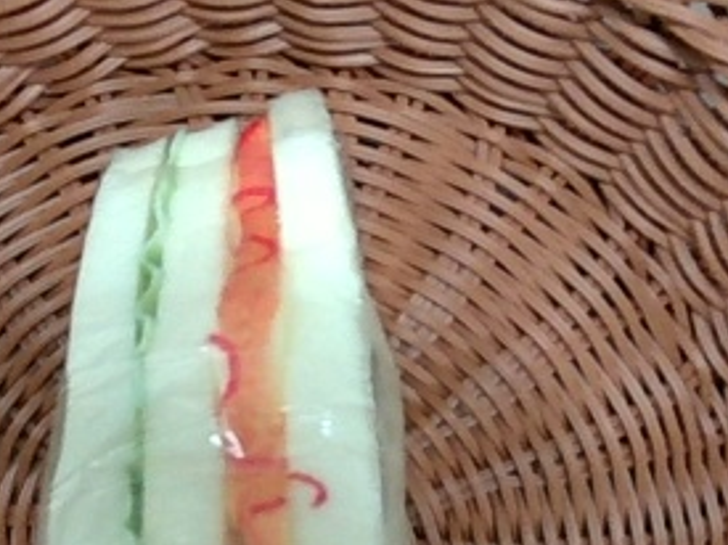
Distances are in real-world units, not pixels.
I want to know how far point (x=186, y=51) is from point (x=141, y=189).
5 centimetres.
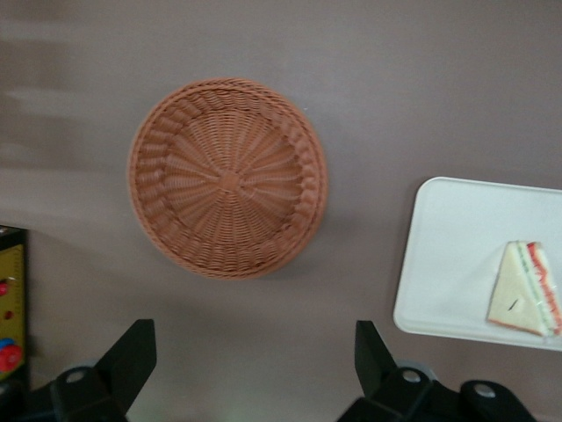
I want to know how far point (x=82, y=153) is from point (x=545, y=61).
72 centimetres.
